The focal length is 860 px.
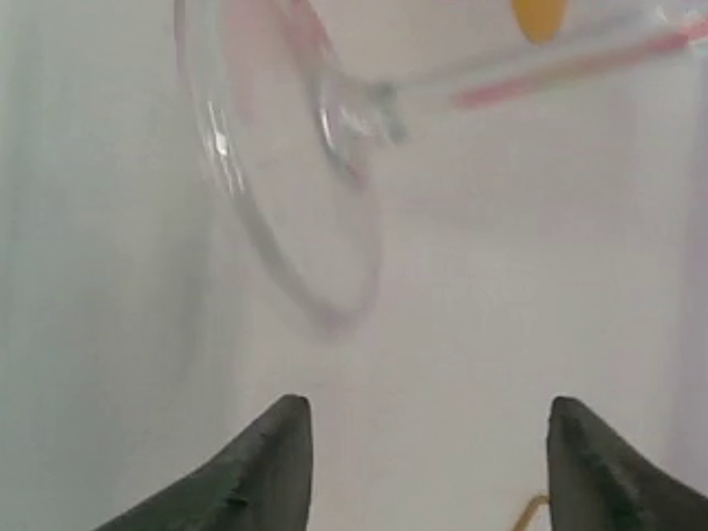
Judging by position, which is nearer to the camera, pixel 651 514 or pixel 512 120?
pixel 651 514

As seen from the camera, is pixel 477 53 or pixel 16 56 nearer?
pixel 16 56

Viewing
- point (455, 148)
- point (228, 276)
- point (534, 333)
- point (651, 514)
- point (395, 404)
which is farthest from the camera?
point (534, 333)

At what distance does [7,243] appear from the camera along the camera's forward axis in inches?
7.95

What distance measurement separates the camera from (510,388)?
435mm

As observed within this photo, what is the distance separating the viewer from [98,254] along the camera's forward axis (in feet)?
0.727

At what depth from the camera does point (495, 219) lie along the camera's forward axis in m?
0.408

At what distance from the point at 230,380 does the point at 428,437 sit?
13.0 centimetres

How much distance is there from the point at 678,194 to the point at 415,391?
426 mm

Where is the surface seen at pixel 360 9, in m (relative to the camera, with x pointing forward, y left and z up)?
(0.308, -0.003, 0.089)

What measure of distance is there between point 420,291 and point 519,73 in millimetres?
135

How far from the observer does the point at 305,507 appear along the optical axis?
0.137 metres

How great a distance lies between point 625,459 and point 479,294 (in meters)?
0.294

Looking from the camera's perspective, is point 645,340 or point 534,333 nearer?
point 534,333

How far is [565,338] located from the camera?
19.67 inches

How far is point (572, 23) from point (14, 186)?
35.1 centimetres

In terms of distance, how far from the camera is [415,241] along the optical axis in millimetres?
348

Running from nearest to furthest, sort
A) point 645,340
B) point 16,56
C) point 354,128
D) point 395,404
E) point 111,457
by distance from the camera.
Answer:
1. point 16,56
2. point 111,457
3. point 354,128
4. point 395,404
5. point 645,340

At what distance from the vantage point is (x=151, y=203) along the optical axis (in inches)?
9.25

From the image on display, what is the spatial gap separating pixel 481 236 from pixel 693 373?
43.8 centimetres

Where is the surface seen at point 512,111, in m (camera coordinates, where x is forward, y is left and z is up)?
(0.417, -0.077, 0.075)

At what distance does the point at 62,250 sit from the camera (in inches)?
8.40

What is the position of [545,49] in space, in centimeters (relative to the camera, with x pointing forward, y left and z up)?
(43.9, -9.9, 11.0)
